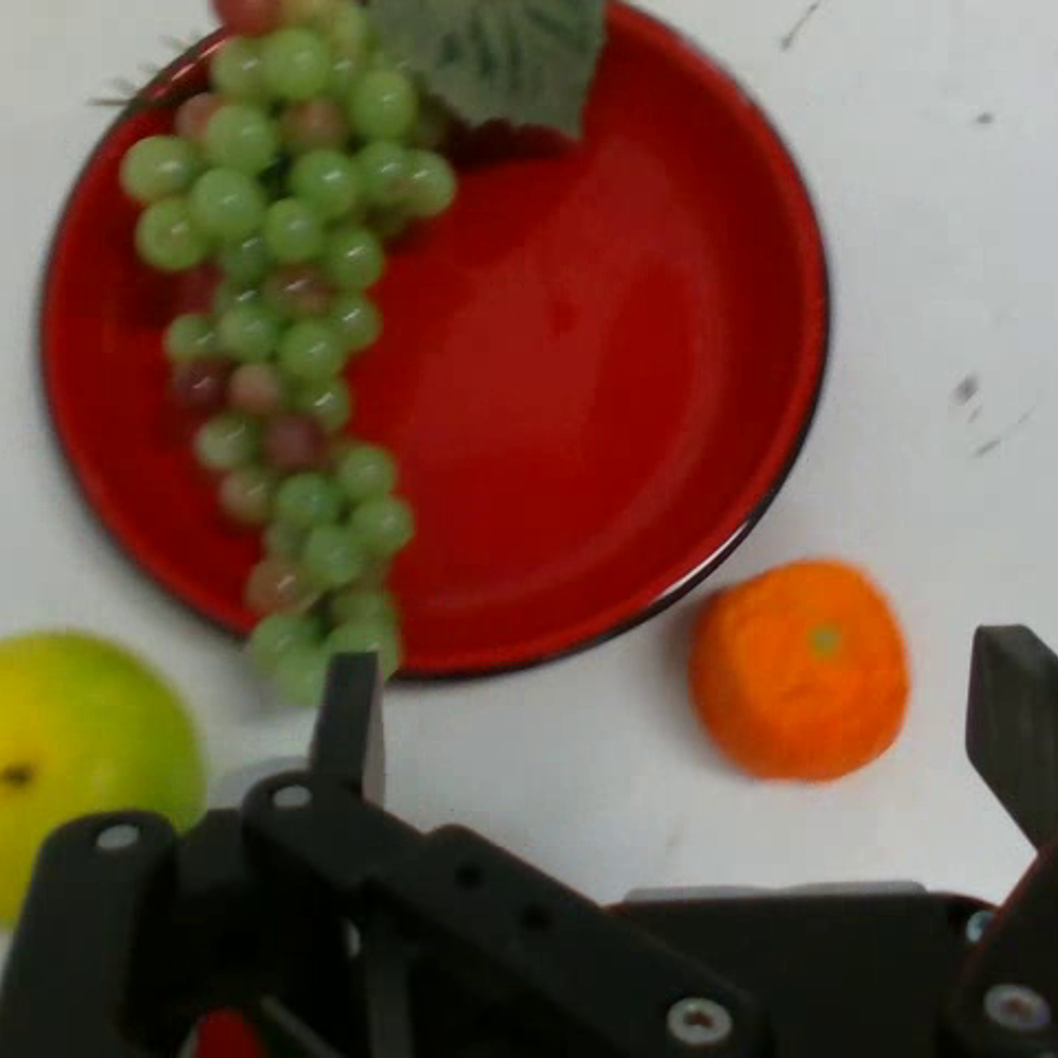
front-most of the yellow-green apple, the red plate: the yellow-green apple
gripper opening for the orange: 5.7 centimetres
